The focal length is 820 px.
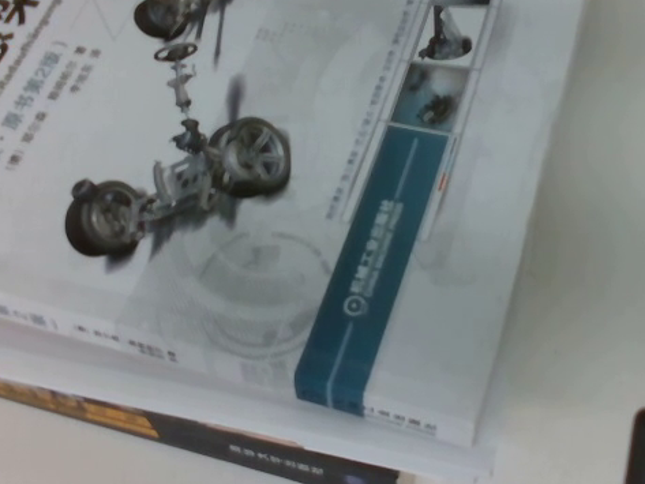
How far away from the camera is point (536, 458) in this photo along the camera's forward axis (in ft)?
0.943

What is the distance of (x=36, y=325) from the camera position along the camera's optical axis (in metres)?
0.266

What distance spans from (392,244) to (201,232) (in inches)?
2.37

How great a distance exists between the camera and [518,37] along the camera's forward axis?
10.71 inches

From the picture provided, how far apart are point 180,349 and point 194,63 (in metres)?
0.106

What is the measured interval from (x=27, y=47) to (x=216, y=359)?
0.476 ft

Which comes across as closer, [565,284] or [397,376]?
[397,376]

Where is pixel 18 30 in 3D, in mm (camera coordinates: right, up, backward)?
(-111, 77, -312)

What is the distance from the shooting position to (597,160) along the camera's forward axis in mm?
337

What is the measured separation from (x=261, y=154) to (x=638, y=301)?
152mm

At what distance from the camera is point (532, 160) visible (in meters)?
0.252

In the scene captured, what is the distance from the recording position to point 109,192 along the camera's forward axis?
272 millimetres

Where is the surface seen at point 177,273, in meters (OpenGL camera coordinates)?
(-0.044, -0.010, -0.255)

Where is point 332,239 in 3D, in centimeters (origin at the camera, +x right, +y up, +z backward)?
(0.3, 0.1, -25.2)

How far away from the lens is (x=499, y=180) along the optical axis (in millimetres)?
252

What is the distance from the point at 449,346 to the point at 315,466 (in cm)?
7.5

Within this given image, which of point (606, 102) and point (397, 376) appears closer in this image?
point (397, 376)

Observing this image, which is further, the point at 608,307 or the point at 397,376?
the point at 608,307

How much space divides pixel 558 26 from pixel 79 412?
0.216 m

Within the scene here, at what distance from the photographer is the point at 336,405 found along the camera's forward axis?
23.1 centimetres

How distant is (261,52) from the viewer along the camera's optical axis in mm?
292
